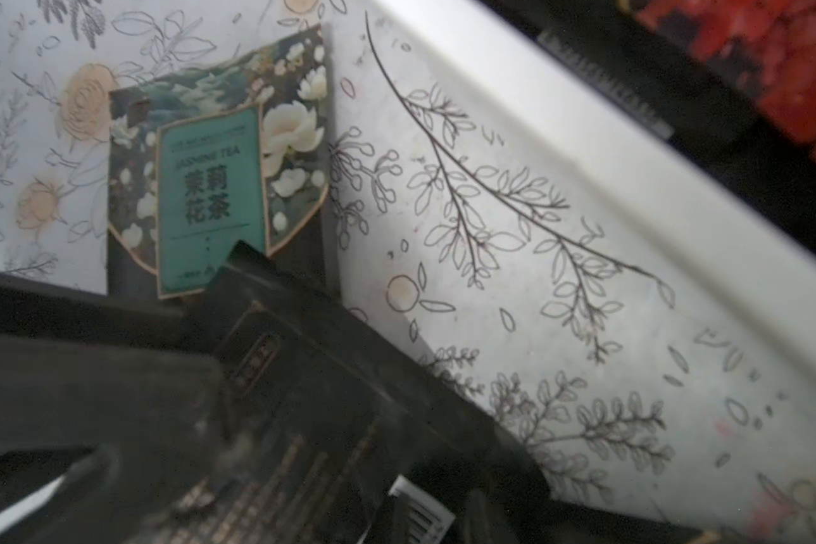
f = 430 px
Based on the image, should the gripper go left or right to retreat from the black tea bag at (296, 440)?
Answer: right
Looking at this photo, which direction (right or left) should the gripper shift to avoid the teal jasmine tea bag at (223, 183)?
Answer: right
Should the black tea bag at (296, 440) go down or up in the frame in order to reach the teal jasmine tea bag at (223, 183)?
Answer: up
